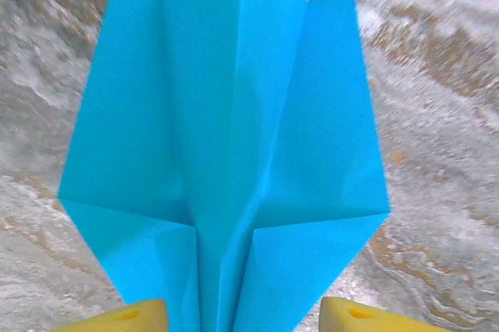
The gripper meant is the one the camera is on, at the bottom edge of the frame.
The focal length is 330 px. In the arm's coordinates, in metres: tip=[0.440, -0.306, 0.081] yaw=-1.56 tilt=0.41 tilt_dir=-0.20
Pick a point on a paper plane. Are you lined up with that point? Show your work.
Paper plane: at (224, 160)
Where the gripper would land: (234, 280)
Error right in the picture ≈ -0.004 m
Error up in the picture ≈ 0.045 m
Picture right, in the arm's axes = (cos(yaw), sin(yaw)) = (cos(-1.56), sin(-1.56)) = (0.011, -1.000)
Picture up, in the arm's axes = (-sin(yaw), cos(yaw)) = (1.000, 0.011)
Move = error right × picture right + error up × picture up = -0.004 × (0.011, -1.000) + 0.045 × (1.000, 0.011) = (0.045, 0.004) m
Goal = tip + move = (0.440, -0.306) + (0.045, 0.004) = (0.485, -0.302) m
Distance to move = √(0.045² + 0.004²) = 0.045 m
Lined up (within 0.02 m)? 0.045 ≥ 0.02, so no
